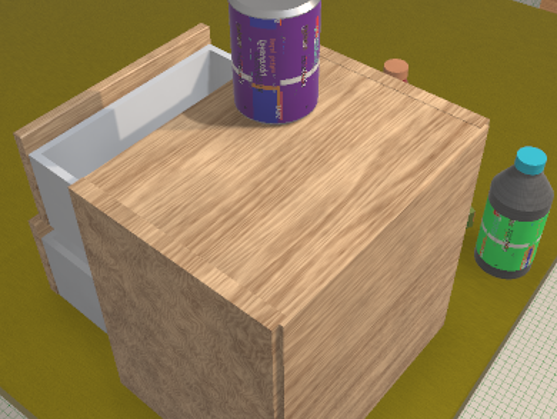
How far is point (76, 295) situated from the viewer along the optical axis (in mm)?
810

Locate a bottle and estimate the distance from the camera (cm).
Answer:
(514, 216), 81.1 cm

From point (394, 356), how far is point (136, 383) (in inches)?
10.06

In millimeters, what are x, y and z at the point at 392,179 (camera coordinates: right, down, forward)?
(89, -24, 594)

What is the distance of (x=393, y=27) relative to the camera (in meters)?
1.265

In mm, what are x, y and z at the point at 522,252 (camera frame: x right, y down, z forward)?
(270, 47, 848)

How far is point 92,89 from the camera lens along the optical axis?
28.03 inches

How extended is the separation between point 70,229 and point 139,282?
0.146 metres

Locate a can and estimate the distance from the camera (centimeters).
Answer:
(274, 45), 58.2 centimeters

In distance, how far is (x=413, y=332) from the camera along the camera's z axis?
0.753 m

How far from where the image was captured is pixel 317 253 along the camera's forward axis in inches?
21.25

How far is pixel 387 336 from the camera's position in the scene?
69.0 centimetres

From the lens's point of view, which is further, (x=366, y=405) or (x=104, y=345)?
(x=104, y=345)

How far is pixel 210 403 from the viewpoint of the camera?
0.643 metres

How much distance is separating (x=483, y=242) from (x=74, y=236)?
45.4 centimetres

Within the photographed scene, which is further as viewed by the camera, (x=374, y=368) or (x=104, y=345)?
(x=104, y=345)

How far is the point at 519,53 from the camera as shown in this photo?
3.957ft

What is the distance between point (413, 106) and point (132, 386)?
0.394 meters
